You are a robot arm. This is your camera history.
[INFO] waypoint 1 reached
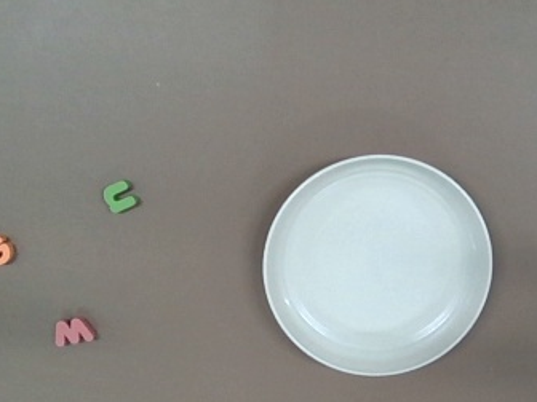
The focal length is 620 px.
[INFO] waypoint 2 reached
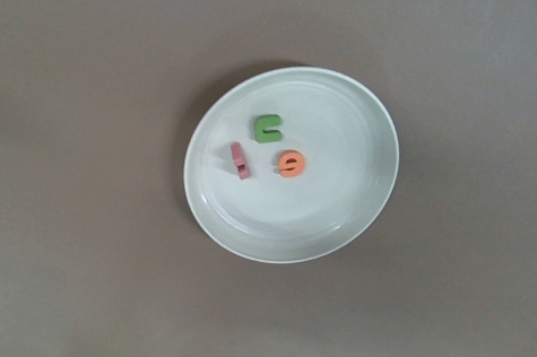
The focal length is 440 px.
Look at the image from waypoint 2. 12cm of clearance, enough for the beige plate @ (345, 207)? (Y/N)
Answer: N
